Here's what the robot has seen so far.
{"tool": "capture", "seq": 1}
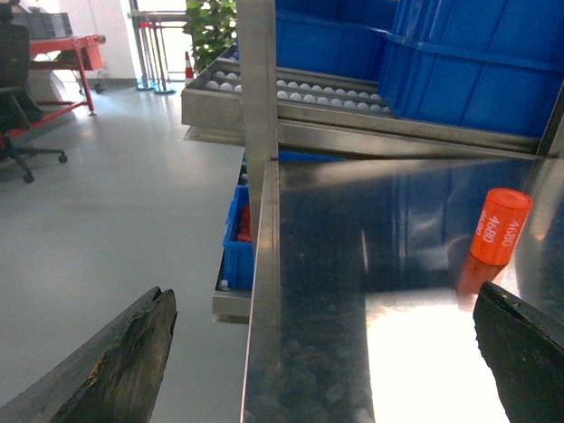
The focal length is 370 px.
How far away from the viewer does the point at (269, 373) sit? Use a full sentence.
The point at (269, 373) sits 30.9 cm from the camera.
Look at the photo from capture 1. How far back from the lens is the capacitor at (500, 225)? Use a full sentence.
The z-distance from the camera to the capacitor at (500, 225) is 40.8 cm.
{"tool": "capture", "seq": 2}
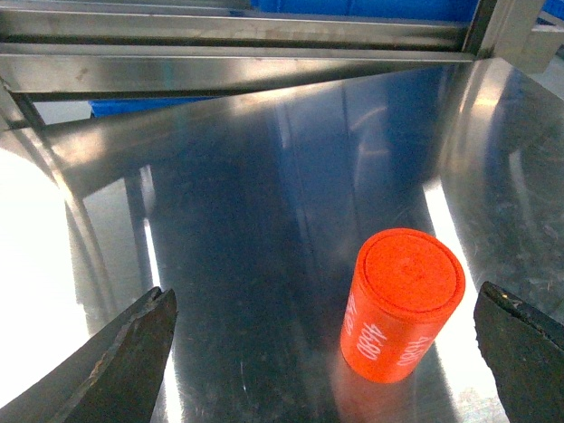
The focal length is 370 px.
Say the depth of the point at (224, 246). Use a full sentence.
Measured from the camera, the point at (224, 246) is 28.1 cm away.
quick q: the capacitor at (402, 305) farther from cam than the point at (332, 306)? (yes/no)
no
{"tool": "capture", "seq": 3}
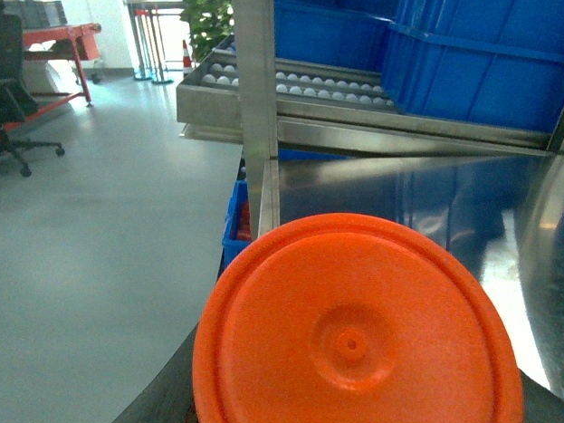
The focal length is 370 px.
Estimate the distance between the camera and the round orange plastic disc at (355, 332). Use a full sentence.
The depth of the round orange plastic disc at (355, 332) is 6.6 cm.
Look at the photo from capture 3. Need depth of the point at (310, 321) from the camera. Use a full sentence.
Along the camera's viewing axis, the point at (310, 321) is 6.6 cm out.
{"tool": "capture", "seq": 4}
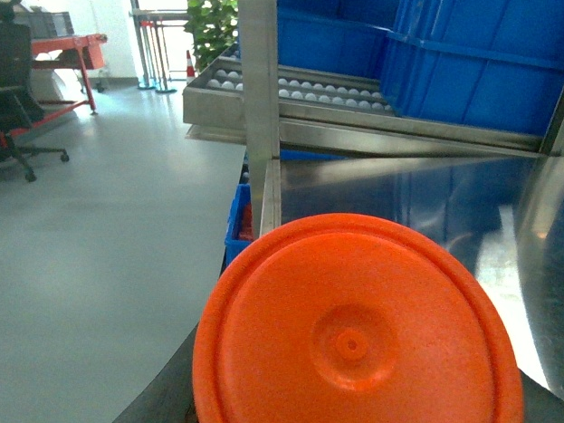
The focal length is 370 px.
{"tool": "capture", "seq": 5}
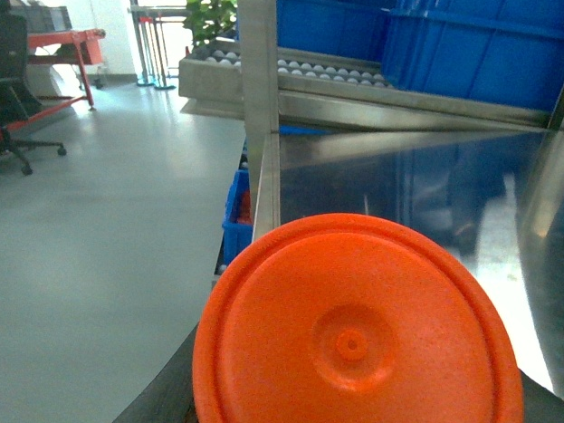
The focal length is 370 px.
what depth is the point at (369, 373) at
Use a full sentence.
In this image, the depth of the point at (369, 373) is roughly 6.3 cm.
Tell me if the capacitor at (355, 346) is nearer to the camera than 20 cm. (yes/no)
yes
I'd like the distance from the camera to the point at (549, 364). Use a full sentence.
Measured from the camera, the point at (549, 364) is 25.6 cm away.
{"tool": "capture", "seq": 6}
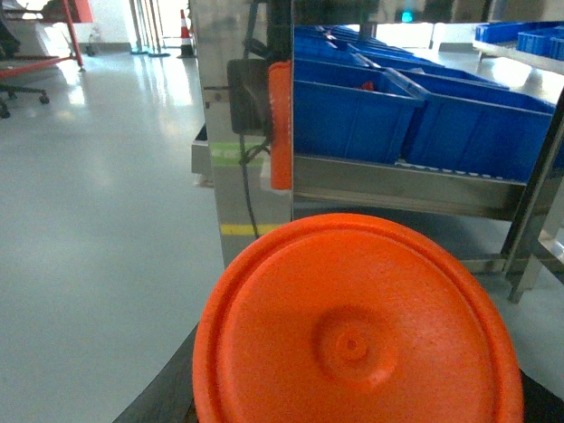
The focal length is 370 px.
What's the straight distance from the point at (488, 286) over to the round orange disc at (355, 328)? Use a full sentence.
distance from the point at (488, 286) to the round orange disc at (355, 328) is roughly 104.1 cm
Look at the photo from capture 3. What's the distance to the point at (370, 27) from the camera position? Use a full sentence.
The depth of the point at (370, 27) is 110.3 cm.
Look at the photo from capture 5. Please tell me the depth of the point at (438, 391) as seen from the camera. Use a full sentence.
The image puts the point at (438, 391) at a depth of 6.1 cm.
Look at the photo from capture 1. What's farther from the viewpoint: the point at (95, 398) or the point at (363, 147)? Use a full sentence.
Comparing how far the point at (95, 398) and the point at (363, 147) are from the camera, the farther is the point at (363, 147).
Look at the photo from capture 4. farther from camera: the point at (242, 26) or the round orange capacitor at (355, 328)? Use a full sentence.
Given the point at (242, 26) and the round orange capacitor at (355, 328), the farther one from the lens is the point at (242, 26).
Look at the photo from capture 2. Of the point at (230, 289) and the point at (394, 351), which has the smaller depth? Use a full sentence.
In the depth comparison of the point at (230, 289) and the point at (394, 351), the closer one is the point at (394, 351).
